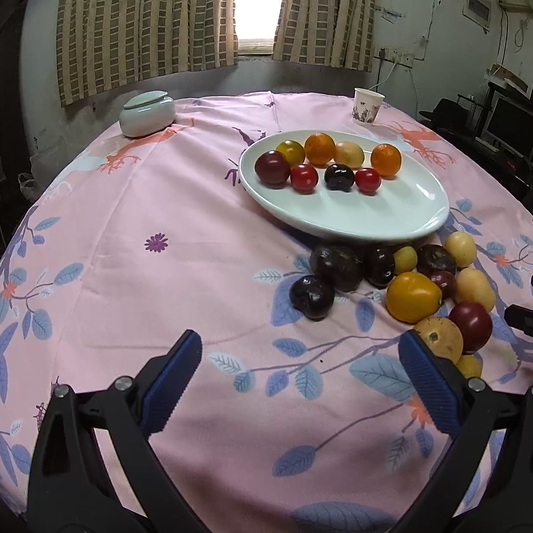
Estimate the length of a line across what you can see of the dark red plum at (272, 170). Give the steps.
True span ≈ 3.7 cm
Endpoints: (259, 179), (287, 161)
Span in pixels = √((287 − 259)² + (179 − 161)²) = 33 px
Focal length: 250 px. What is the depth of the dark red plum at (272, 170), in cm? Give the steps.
Distance = focal length × true span / span in pixels = 250 × 3.7 / 33 = 28.0 cm
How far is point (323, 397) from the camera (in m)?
0.138
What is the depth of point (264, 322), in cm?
17.3
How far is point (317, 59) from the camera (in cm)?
81.6
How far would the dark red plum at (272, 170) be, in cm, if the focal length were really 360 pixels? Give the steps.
Distance = focal length × true span / span in pixels = 360 × 3.7 / 33 = 40.4 cm
